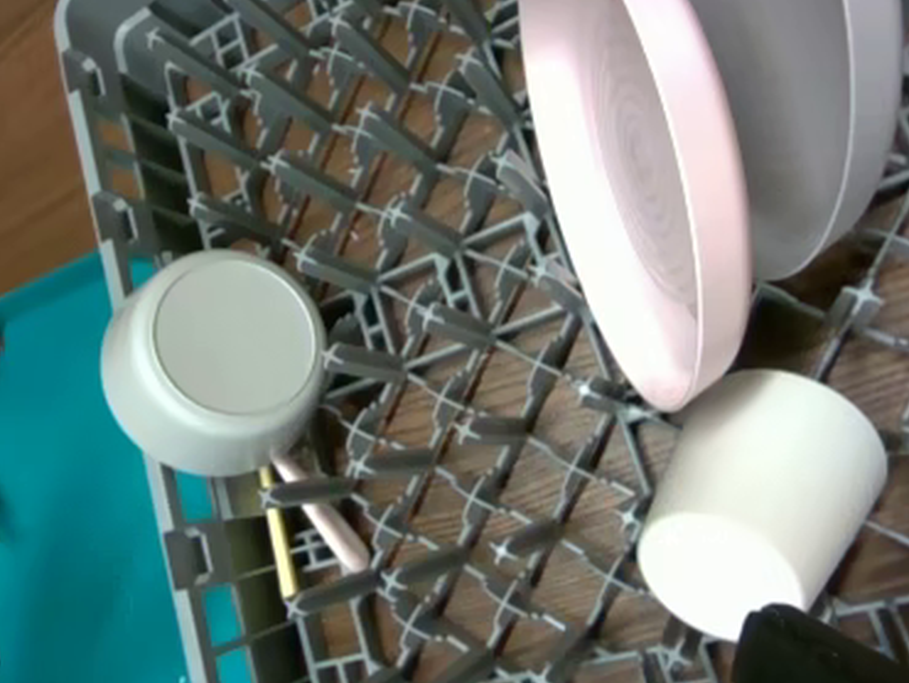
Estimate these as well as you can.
Relative to the pale pink plate seen at column 639, row 146, is the camera's pointing error a leftward one?
Yes
If this photo were printed on thin paper and viewed from the front, which side would the pale pink plate seen at column 639, row 146 be on, left or right?
Right
